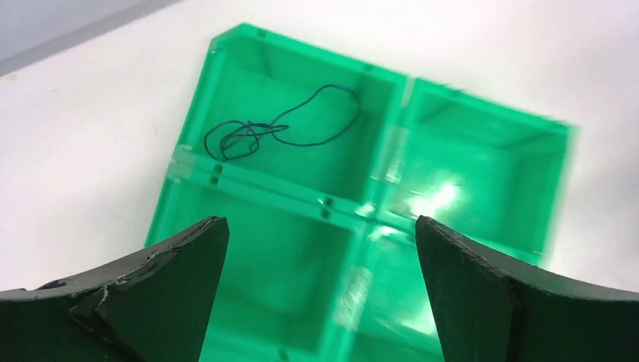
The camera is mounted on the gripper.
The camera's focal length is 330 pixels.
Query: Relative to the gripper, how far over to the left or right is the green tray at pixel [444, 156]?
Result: 125 millimeters right
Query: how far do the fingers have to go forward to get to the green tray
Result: around 156 millimeters
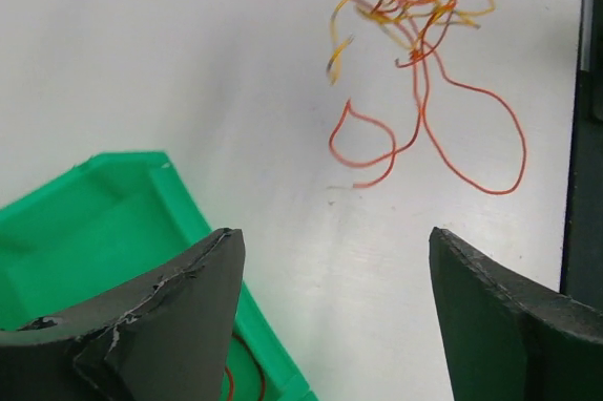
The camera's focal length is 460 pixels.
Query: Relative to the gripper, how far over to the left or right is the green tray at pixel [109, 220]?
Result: 209 millimeters left
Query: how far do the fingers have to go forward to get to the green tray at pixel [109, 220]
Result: around 156 millimeters
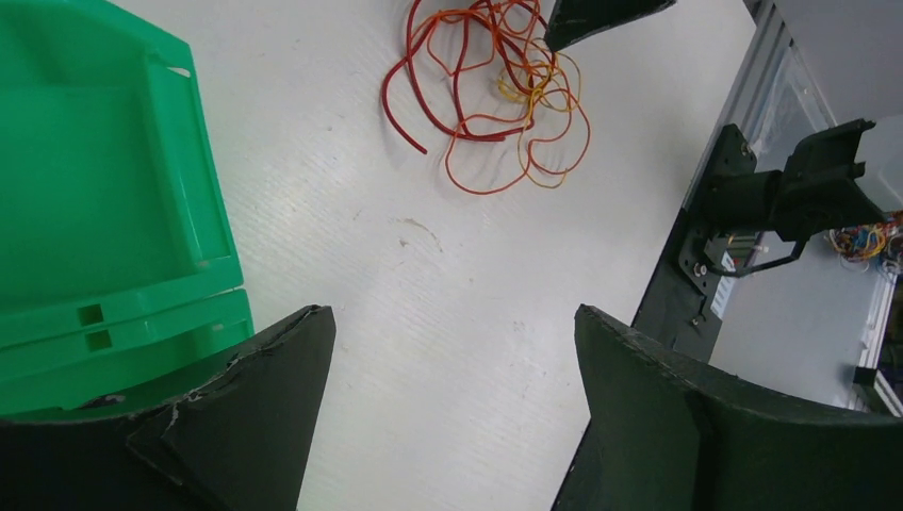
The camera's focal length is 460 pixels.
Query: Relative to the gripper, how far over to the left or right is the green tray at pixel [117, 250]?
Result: 166 millimeters left
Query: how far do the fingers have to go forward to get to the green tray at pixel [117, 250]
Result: around 65 millimeters
